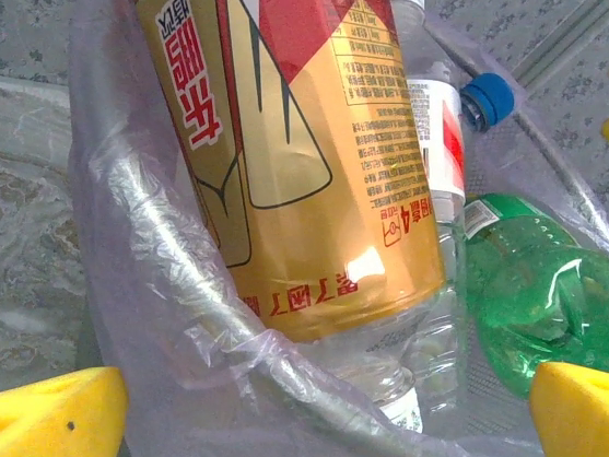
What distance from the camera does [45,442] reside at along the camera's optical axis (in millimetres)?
70

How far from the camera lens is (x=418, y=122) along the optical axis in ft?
0.575

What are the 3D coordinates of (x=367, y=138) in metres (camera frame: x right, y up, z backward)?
(0.015, 0.022, -0.104)

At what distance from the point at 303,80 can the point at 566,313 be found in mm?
125

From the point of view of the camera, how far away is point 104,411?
87 millimetres

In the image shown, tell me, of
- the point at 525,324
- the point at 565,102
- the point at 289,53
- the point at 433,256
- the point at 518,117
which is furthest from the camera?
the point at 565,102

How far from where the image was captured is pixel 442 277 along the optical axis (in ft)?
0.398

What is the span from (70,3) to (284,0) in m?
0.418

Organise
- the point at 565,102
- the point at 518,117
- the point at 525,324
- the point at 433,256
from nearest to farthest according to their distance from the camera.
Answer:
1. the point at 433,256
2. the point at 525,324
3. the point at 518,117
4. the point at 565,102

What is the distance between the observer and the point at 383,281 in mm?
104

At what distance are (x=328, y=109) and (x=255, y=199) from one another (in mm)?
27

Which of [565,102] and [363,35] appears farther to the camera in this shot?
[565,102]

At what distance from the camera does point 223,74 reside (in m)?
0.102

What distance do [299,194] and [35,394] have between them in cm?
6.5

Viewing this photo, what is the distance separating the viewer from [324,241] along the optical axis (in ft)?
0.334

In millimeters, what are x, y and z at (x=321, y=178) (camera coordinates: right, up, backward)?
(4, 12, -101)

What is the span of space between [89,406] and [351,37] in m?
0.098

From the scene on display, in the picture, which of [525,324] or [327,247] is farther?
[525,324]

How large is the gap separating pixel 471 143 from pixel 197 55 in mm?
200

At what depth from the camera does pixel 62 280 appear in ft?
1.153

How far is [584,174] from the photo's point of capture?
0.691 metres

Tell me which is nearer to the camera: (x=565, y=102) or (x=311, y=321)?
(x=311, y=321)

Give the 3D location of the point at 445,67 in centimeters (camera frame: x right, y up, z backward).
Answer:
(6.2, 7.0, -18.4)
